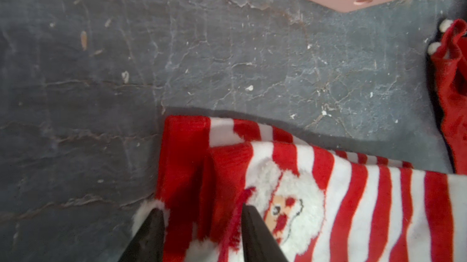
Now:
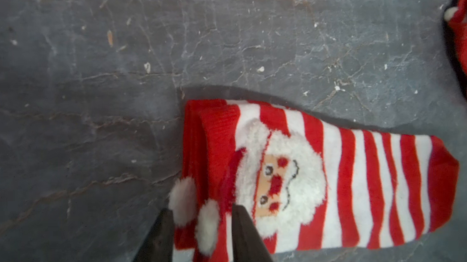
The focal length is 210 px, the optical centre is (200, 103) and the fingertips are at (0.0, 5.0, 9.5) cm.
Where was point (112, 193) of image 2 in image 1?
[70, 216]
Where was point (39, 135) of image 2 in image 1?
out of view
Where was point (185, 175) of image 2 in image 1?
[156, 198]
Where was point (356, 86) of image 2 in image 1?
[342, 112]
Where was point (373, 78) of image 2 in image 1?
[359, 105]
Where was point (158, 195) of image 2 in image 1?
[125, 219]
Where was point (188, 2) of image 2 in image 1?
[177, 9]
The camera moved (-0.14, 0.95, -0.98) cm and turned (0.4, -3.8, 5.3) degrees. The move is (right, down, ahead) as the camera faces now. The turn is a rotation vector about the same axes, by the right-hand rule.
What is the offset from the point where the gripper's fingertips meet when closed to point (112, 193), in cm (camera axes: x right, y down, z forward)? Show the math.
In image 1: (70, 216)
Lens distortion: small
Corrected for the turn = (70, 216) rotated by (-0.4, 3.8, -5.3) degrees = (99, 224)
Disparity in y = 224 − 193 = 31 px
Pixels from centre = 224 − 103 = 121 px
Depth = (focal length × move down − pixels from centre × move ahead) / disparity = (210 × 0.95 − 121 × (-0.98)) / 31 = (199.5 − (-118.58)) / 31 = 318.08 / 31 = 10.3 cm
Right of the camera ≈ -4.4 cm
Down from the camera ≈ 4.1 cm
From the fingertips = (right, down, depth) − fingertips = (-4.4, 4.1, 10.3) − (0.0, 5.0, 9.5) = (-4.4, -0.9, 0.8) cm
Is that point where the fingertips would close? maybe
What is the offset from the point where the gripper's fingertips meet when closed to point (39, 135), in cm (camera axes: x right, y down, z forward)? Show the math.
In image 1: out of view, so can't triangulate
Depth by eye ≈ 9.1 cm
Right of the camera = (x − centre x) × depth / focal length = (39 − 200) × 9.1 / 210 = -7.0 cm
Down from the camera = (y − centre y) × depth / focal length = (135 − 103) × 9.1 / 210 = 1.4 cm
From the fingertips = (right, down, depth) − fingertips = (-7.0, 1.4, 9.1) − (0.0, 5.0, 9.5) = (-7.0, -3.6, -0.4) cm
Is that point where the fingertips would close? no
